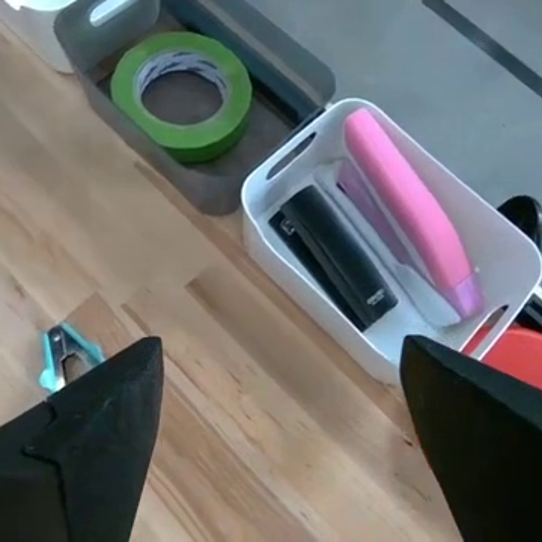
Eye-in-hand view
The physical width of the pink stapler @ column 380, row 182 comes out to 50 millimeters.
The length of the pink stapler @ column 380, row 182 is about 170 millimeters.
